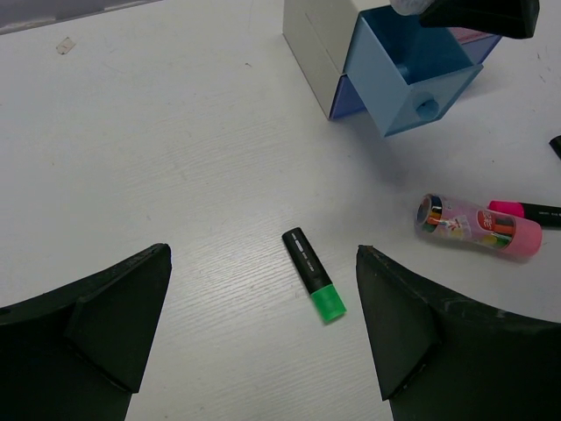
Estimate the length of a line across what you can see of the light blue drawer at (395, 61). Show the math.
Physical size ≈ 12.6 cm
Endpoints: (357, 21), (444, 113)
Size in pixels = √((444 - 357)² + (113 - 21)²) = 127 px
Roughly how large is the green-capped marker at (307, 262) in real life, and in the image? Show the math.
Physical size ≈ 10.4 cm
Endpoints: (290, 230), (336, 317)
Size in pixels = √((336 - 290)² + (317 - 230)²) = 98 px
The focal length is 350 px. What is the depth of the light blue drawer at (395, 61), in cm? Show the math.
Depth = focal length · physical size / size in pixels = 350 · 12.6 / 127 = 34.7 cm
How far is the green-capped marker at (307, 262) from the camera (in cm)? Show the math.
Depth = focal length · physical size / size in pixels = 350 · 10.4 / 98 = 37.1 cm
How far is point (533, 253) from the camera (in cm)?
37.1
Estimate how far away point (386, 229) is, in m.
0.404
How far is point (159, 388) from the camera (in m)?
0.335
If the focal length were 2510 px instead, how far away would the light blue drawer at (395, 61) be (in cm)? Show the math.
Depth = focal length · physical size / size in pixels = 2510 · 12.6 / 127 = 249.0 cm
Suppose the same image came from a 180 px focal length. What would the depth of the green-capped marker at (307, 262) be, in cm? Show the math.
Depth = focal length · physical size / size in pixels = 180 · 10.4 / 98 = 19.1 cm
